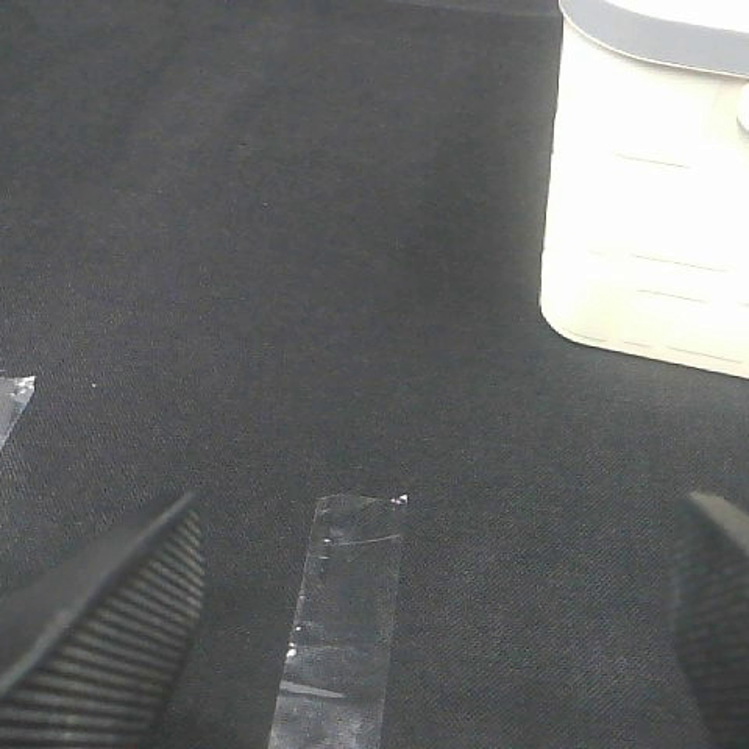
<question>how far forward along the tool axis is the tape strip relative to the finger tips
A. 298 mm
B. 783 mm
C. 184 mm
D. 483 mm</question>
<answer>C.</answer>
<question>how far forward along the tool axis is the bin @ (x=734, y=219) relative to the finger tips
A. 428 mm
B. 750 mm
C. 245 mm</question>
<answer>C.</answer>
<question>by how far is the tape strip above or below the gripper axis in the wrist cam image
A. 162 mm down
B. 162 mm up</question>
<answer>A.</answer>
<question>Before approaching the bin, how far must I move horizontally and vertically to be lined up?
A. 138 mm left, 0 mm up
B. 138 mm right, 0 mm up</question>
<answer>B.</answer>
